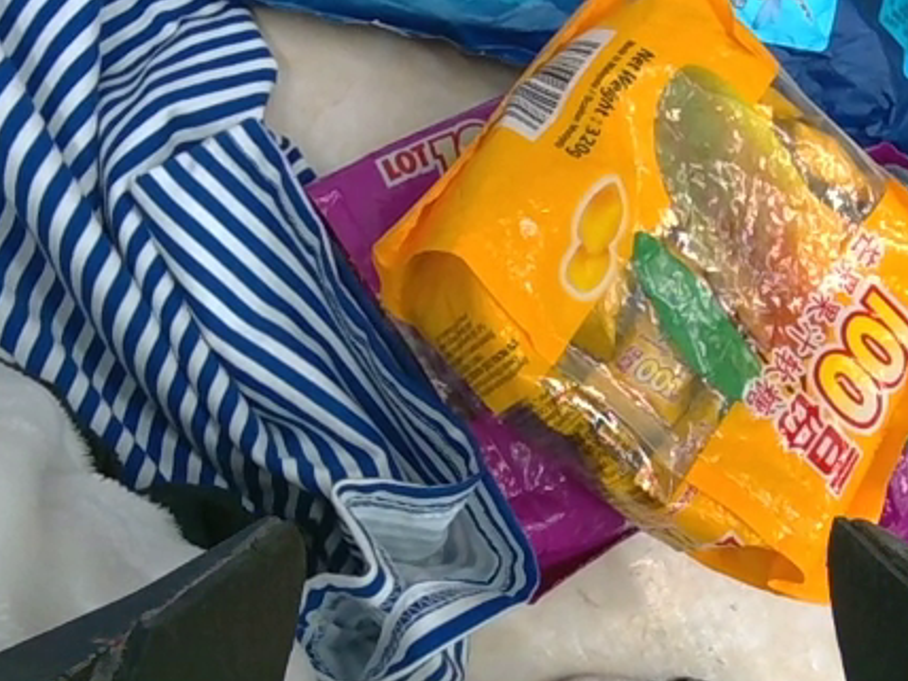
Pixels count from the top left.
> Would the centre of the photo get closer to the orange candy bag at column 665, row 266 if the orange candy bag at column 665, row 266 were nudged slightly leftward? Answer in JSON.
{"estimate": "yes"}
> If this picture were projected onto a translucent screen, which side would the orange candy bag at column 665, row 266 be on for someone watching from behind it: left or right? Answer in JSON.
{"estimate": "left"}
